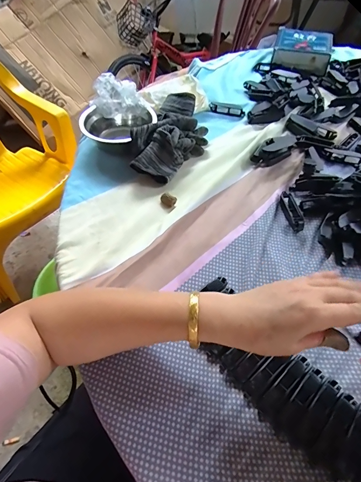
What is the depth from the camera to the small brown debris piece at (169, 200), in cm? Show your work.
Edge pixels: (160, 196), (175, 204)
True size across the line of sight ≈ 2.6 cm
Apparent size = √((175 − 160)² + (204 − 196)²) = 17 px
Focal length ≈ 300 px
Depth = focal length × true size / apparent size = 300 × 2.6 / 17 = 45.9 cm
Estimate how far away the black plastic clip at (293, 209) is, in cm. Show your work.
Edge pixels: (283, 191), (302, 230)
True size across the line of sight ≈ 6.7 cm
Apparent size = √((302 − 283)² + (230 − 191)²) = 43 px
Depth = focal length × true size / apparent size = 300 × 6.7 / 43 = 46.7 cm
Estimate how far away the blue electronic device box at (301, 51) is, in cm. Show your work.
Edge pixels: (274, 44), (331, 55)
True size across the line of sight ≈ 15.1 cm
Apparent size = √((331 − 274)² + (55 − 44)²) = 58 px
Depth = focal length × true size / apparent size = 300 × 15.1 / 58 = 78.1 cm
